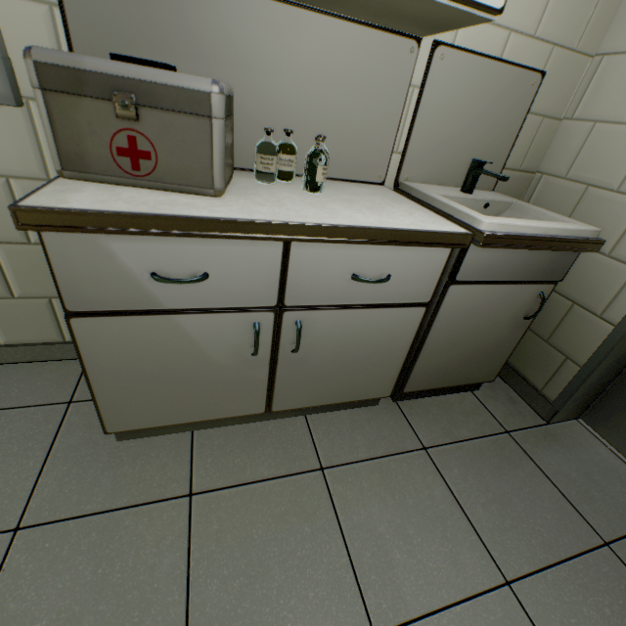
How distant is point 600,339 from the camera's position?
1.46 m

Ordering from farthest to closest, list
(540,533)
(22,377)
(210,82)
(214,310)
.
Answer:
(22,377), (540,533), (214,310), (210,82)

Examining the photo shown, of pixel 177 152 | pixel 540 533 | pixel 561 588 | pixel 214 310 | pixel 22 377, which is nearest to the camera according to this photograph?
pixel 177 152

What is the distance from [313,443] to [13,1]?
5.77ft

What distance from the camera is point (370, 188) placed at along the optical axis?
1.41 metres

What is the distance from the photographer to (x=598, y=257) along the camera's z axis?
145 centimetres

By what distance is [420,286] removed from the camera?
1.16 m

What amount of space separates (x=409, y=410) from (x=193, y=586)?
1.14 metres

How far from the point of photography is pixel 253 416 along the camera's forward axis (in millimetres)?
1389

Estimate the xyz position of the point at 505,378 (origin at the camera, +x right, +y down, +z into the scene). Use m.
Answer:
(1.17, 0.40, 1.91)

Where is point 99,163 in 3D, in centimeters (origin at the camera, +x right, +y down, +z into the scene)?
(-57, -40, 83)

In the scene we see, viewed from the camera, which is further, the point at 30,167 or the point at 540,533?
the point at 540,533

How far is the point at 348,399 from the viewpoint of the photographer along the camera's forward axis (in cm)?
144

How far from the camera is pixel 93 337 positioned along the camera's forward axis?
36.4 inches

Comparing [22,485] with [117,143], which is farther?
[22,485]

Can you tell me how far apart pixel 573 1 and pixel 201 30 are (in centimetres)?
151

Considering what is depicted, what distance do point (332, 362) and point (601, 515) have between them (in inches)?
50.4

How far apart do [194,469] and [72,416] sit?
58cm

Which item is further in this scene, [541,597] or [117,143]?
[541,597]

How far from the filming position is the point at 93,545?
962 mm

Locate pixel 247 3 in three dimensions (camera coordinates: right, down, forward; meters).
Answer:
(-0.21, -1.02, 1.03)

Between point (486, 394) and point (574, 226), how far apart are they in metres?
1.00

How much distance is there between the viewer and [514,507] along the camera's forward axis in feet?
4.16
